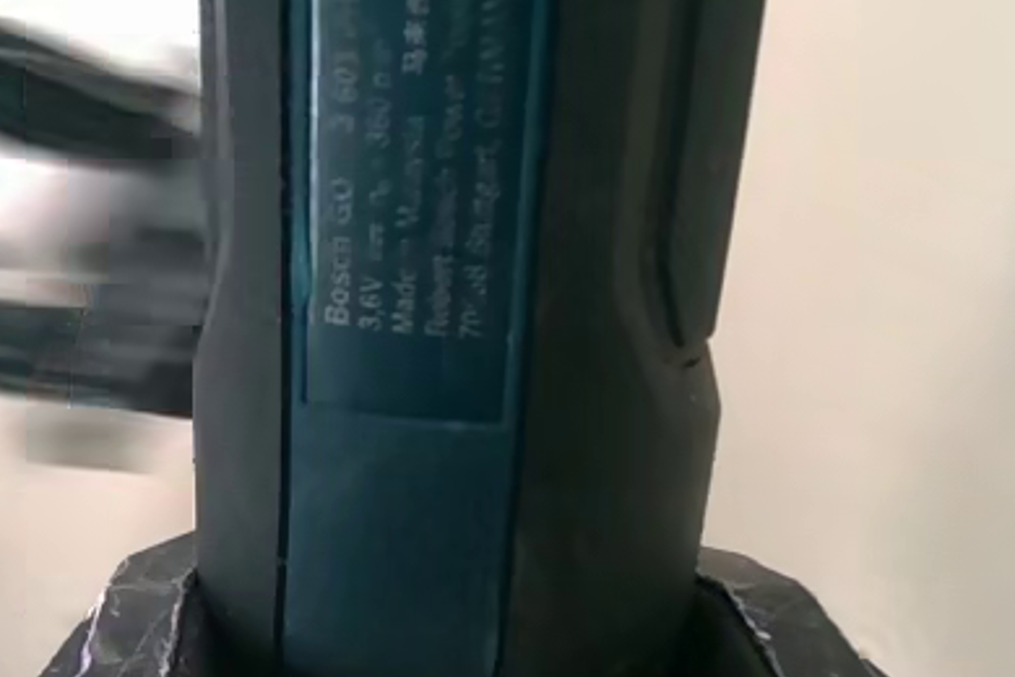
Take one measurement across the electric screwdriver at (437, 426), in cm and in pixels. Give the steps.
Real size ≈ 3.4 cm
Edges: (196, 426), (714, 428)
Apparent size = √((714 - 196)² + (428 - 426)²) = 518 px
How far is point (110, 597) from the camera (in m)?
0.076
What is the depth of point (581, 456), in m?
0.061
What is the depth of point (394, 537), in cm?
6.4
